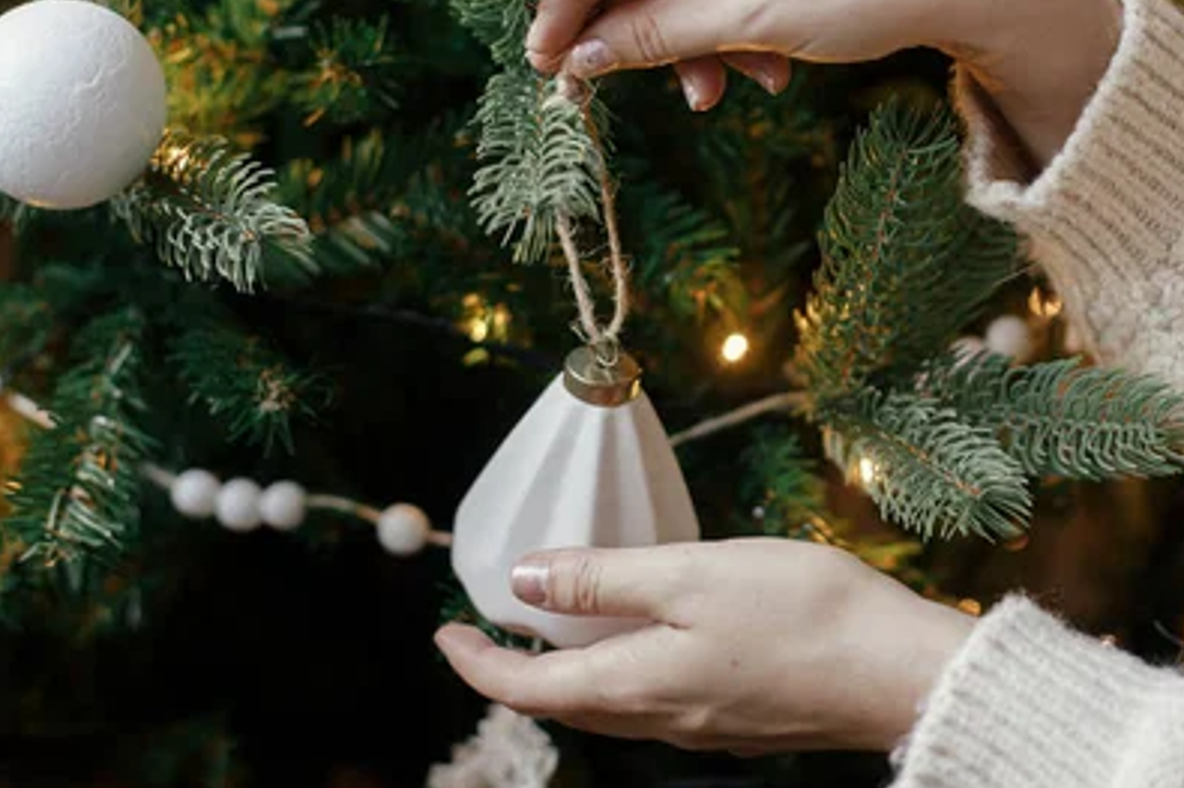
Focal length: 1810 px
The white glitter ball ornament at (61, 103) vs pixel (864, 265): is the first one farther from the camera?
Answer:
no
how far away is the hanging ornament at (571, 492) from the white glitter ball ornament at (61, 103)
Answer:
0.182 meters
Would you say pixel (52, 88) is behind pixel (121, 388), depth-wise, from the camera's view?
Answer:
no
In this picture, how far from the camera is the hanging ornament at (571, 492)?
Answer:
0.544 meters
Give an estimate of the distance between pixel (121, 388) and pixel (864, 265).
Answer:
0.251 meters
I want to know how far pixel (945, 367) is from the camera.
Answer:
0.574 meters
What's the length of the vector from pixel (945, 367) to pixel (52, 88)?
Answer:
0.277 meters
